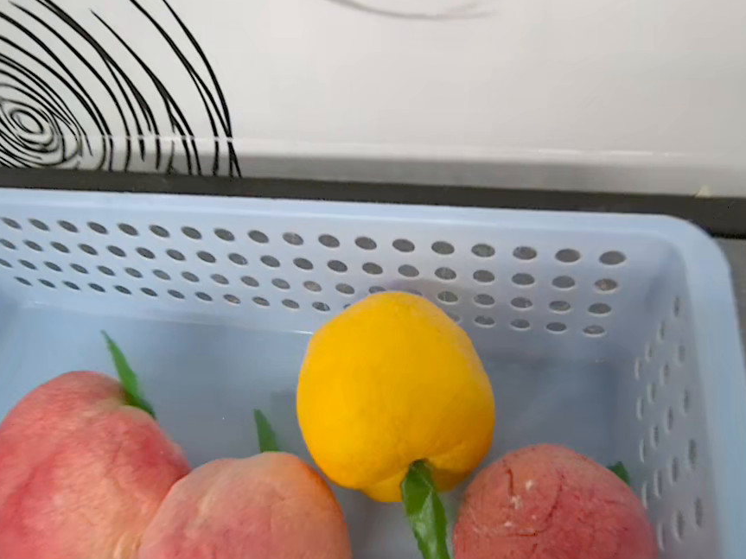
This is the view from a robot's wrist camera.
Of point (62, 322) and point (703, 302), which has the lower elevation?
It's point (62, 322).
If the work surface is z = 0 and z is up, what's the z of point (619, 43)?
Its height is 6 cm.
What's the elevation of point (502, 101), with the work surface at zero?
It's 3 cm up.
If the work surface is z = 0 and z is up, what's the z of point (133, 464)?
Its height is 6 cm.
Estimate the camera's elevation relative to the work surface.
It's 24 cm up.
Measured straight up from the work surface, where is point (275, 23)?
Its height is 7 cm.
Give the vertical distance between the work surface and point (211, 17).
It's 8 cm up.
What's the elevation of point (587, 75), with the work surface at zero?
Its height is 5 cm.
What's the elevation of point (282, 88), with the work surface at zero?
Its height is 4 cm.
